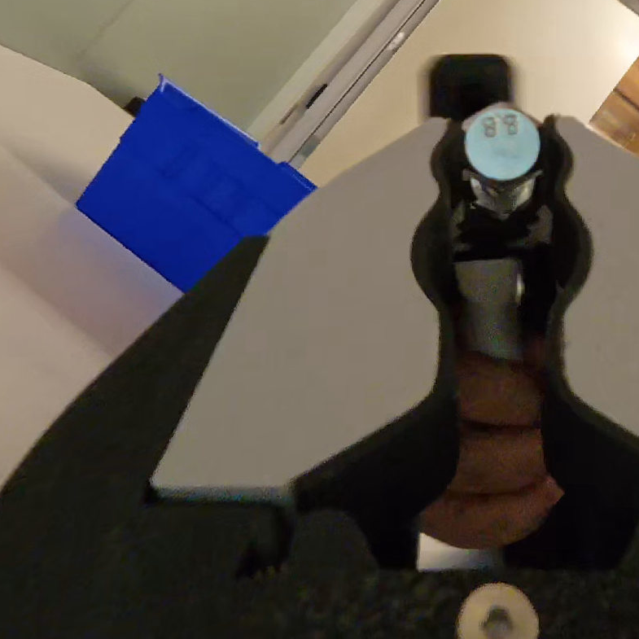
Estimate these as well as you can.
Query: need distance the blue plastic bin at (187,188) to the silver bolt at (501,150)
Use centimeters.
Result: Approximately 36.3 centimeters.
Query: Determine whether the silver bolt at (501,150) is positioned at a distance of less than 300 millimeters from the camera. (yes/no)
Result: yes
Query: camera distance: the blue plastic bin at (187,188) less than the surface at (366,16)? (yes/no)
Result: yes
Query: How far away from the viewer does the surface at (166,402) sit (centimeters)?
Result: 8.2 centimeters.
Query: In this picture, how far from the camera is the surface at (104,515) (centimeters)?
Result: Around 7.3 centimeters.
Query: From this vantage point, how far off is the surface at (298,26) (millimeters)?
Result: About 1745 millimeters.
